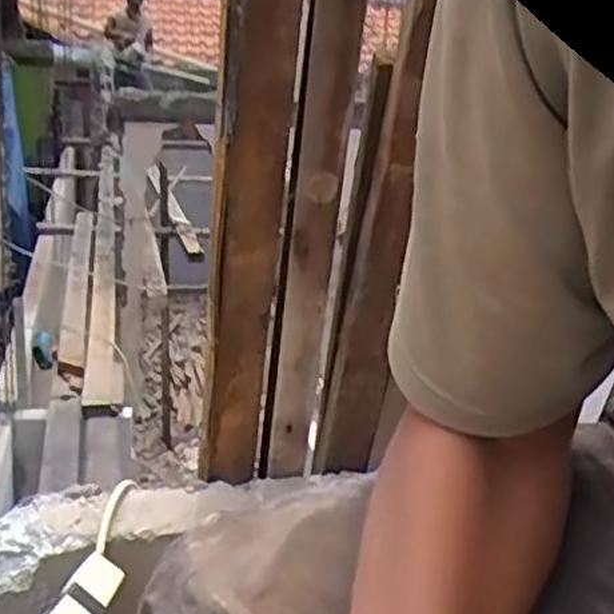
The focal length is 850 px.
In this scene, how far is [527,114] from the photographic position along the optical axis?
30.0 cm

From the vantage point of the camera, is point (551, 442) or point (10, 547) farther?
point (10, 547)

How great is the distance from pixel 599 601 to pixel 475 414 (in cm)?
12.1

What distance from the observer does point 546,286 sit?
1.099ft

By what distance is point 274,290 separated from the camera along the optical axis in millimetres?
901

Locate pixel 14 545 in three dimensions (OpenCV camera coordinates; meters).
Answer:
(-0.305, 0.248, 0.877)

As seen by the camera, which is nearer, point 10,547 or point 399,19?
point 399,19

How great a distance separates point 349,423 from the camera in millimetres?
994

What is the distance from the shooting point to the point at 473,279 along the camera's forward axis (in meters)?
0.36

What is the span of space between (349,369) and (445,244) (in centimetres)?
58.7

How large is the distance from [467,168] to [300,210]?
1.607 ft

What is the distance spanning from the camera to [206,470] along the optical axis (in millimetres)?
1011

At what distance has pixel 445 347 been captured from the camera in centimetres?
39.0

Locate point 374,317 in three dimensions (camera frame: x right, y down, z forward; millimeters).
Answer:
(70, 11, 895)

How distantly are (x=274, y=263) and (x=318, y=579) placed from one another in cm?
45.7

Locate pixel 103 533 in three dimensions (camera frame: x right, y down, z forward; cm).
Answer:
(-21.2, 23.5, 88.0)

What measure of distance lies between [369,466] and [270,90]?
49.1cm

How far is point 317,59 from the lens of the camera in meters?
0.74

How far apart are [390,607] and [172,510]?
0.56 meters

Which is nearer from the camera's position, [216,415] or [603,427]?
[603,427]

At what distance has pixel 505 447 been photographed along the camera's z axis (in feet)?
1.40

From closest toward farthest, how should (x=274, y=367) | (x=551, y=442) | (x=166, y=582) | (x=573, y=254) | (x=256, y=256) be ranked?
(x=573, y=254) < (x=551, y=442) < (x=166, y=582) < (x=256, y=256) < (x=274, y=367)

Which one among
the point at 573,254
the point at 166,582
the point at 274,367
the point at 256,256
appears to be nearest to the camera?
the point at 573,254
